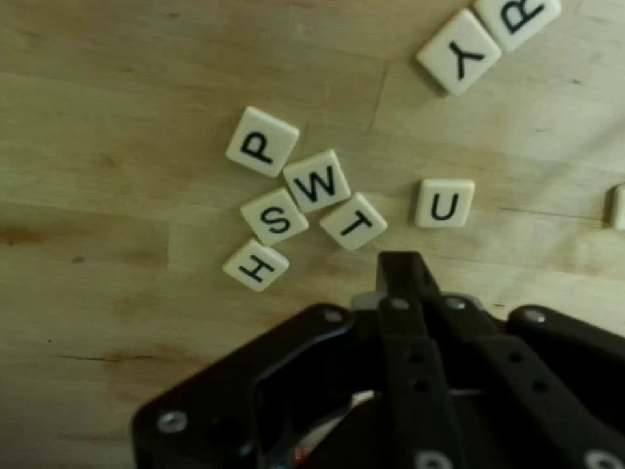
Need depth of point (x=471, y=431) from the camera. 8.6 centimetres.
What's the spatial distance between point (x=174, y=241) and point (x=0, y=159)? 6.2 centimetres.
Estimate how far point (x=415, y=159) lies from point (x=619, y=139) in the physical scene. 7.1 centimetres.
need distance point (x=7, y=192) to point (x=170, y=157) 5.8 centimetres.
